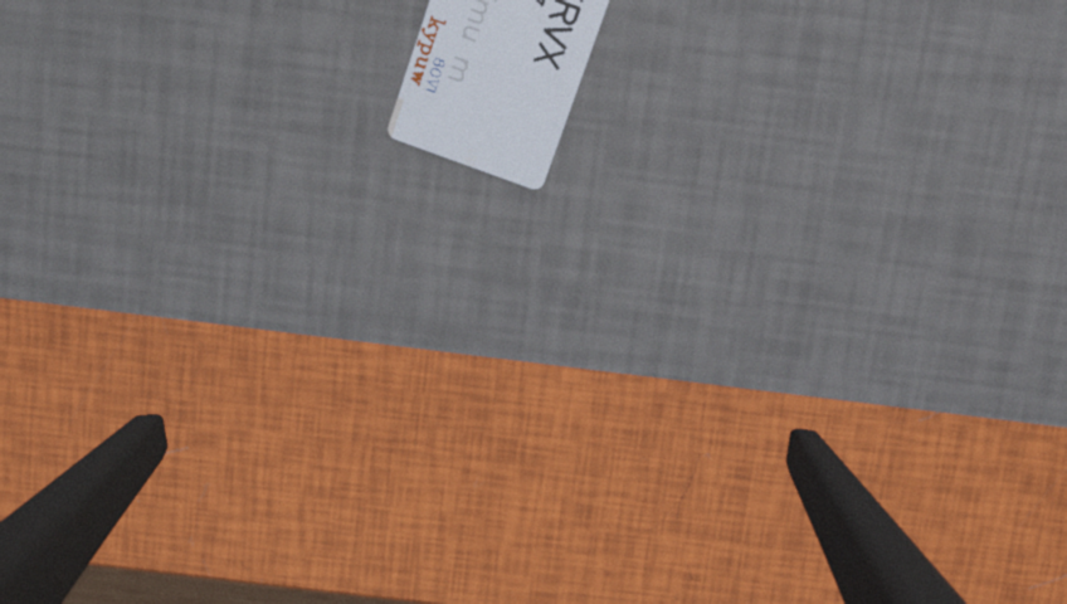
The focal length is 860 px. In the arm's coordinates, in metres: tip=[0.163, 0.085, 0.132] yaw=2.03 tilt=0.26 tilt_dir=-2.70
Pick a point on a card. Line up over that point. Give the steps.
Card: pixel (496, 82)
Going straight down, the gripper lands at: (511, 300)
Offset right in the picture ≈ -0.007 m
Offset up in the picture ≈ 0.072 m
Picture right, in the arm's axes = (cos(yaw), sin(yaw)) = (cos(2.03), sin(2.03)) = (-0.443, 0.896)
Picture up, in the arm's axes = (-sin(yaw), cos(yaw)) = (-0.896, -0.443)
Move = offset right · picture right + offset up · picture up = -0.007 · (-0.443, 0.896) + 0.072 · (-0.896, -0.443) = (-0.061, -0.038) m
Target = tip + move = (0.163, 0.085) + (-0.061, -0.038) = (0.102, 0.047) m
Length of the move = √((-0.061)² + (-0.038)²) = 0.072 m
Already lined up (within 0.02 m)? 0.072 ≥ 0.02, so no
